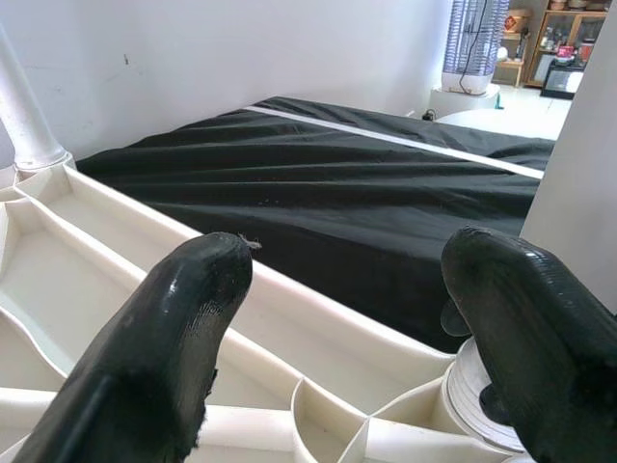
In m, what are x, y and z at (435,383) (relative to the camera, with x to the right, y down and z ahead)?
(0.056, 0.070, 0.182)

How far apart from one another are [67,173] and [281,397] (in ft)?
1.094

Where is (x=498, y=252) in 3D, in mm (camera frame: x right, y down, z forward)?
(37, 4, 79)

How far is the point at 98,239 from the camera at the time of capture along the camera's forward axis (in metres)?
0.324

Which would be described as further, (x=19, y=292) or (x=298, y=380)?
(x=19, y=292)

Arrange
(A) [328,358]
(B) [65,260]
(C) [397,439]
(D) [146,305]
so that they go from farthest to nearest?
1. (B) [65,260]
2. (A) [328,358]
3. (C) [397,439]
4. (D) [146,305]

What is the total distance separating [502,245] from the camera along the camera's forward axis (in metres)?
0.080

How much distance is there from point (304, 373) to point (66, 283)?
0.201 meters

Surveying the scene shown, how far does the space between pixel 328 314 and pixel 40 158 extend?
347 mm

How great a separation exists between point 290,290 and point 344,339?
4.6 cm

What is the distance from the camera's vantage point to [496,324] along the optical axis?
2.99 inches

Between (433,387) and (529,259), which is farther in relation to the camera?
(433,387)

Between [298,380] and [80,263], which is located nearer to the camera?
[298,380]

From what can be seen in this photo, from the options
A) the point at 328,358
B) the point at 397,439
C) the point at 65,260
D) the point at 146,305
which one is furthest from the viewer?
the point at 65,260

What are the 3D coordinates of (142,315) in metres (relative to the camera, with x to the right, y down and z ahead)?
(-0.027, 0.013, 0.062)

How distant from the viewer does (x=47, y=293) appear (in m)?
0.285

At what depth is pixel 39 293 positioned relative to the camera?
0.936 feet

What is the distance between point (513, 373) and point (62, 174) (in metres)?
0.442

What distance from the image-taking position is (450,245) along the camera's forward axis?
0.324ft

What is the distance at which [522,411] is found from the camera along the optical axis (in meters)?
0.070

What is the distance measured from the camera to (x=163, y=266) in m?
0.072

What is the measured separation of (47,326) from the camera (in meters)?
0.258

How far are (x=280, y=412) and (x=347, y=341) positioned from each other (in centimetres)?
6.8
